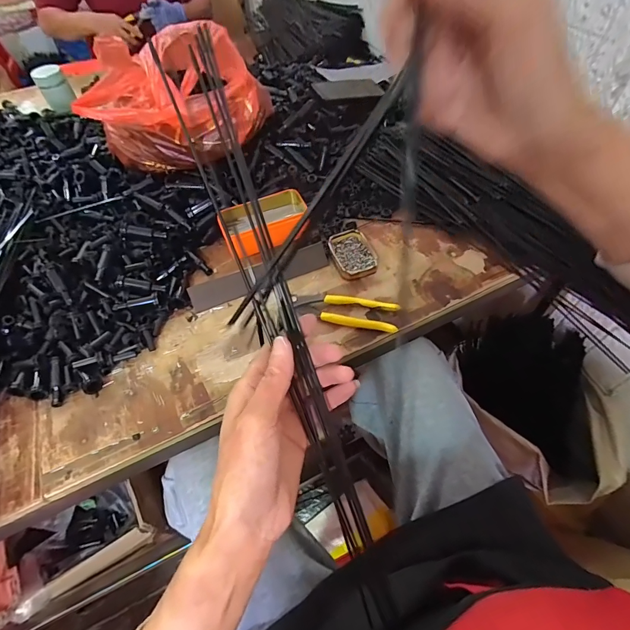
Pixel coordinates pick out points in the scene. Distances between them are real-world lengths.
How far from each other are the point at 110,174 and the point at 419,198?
0.54 meters

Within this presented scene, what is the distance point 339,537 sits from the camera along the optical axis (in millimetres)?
996

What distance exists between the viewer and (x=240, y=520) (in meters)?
0.22

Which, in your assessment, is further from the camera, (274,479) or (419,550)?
(419,550)

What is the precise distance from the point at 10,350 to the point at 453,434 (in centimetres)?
60.4

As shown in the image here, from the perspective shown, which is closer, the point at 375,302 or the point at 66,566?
the point at 375,302

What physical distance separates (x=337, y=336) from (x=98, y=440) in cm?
32.7

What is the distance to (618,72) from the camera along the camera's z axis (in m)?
0.52

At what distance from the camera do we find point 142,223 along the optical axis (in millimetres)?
595

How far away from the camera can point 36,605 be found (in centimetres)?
78.2

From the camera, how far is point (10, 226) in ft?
1.90

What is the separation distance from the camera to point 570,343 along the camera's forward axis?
0.76 metres

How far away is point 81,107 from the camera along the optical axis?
538 mm

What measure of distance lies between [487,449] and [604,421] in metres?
0.38

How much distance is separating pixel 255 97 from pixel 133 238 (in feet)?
0.95

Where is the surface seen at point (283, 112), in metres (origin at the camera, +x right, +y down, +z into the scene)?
(-0.062, -0.393, 0.722)

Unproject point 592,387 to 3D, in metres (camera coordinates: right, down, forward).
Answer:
(0.564, 0.147, 0.759)

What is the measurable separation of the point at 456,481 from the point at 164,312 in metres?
0.46

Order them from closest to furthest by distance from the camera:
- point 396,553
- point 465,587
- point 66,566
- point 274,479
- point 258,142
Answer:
point 274,479 < point 465,587 < point 396,553 < point 258,142 < point 66,566

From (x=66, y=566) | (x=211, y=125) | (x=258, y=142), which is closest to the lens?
(x=211, y=125)

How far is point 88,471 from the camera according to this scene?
0.43 metres

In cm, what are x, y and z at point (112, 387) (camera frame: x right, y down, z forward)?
(-26.8, 9.6, 49.5)

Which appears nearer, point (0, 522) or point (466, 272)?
point (0, 522)
